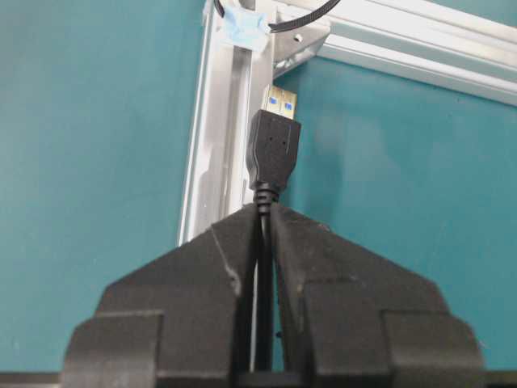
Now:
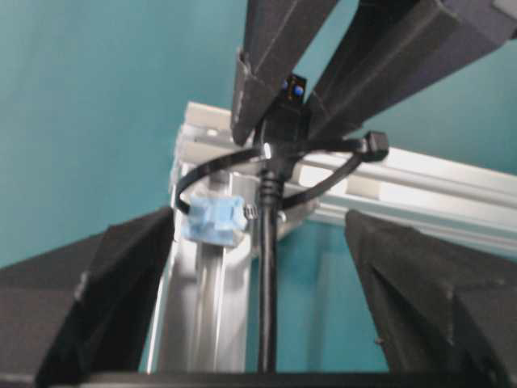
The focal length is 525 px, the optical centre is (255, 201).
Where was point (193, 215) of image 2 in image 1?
[226, 20]
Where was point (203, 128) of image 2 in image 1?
out of view
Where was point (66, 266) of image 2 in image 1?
on the gripper
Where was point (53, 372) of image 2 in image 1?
on the gripper
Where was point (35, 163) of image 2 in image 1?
out of view
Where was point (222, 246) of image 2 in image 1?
[250, 50]
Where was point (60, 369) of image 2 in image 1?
on the gripper
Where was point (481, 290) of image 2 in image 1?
on the gripper
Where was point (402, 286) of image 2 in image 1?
on the gripper
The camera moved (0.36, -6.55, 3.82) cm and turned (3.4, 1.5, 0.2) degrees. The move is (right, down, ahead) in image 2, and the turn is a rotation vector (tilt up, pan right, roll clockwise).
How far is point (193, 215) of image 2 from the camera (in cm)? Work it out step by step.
Same point in image 1: (226, 20)
Lens distortion: small
Without the rotation = (226, 20) rotated by (-3.4, -1.5, -0.2) degrees = (212, 54)
Disparity in y = 54 − 215 = -161 px
Pixels from centre = 54 − 201 = -147 px
Depth = (focal length × move down − pixels from centre × move ahead) / disparity = (525 × (-6.55) − (-147) × 3.82) / (-161) = (-3438.75 − (-561.54)) / (-161) = -2877.21 / (-161) = 17.9 cm
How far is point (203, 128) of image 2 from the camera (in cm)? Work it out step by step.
Same point in image 1: out of view, so can't triangulate
Depth ≈ 20.6 cm
